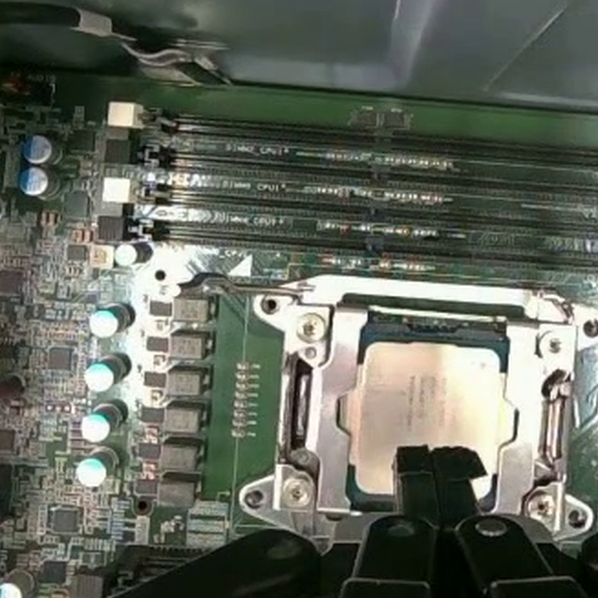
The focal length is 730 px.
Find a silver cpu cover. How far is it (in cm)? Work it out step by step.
Pixel: (397, 363)
Endpoints: (282, 403), (568, 420)
Size in the image = √((568 - 282)² + (420 - 403)²) = 287 px
True size ≈ 8.2 cm
Distance = focal length × true size / size in the image = 730 × 8.2 / 287 = 20.9 cm
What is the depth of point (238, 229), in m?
0.21
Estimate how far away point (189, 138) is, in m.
0.21
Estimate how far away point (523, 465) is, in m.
0.20
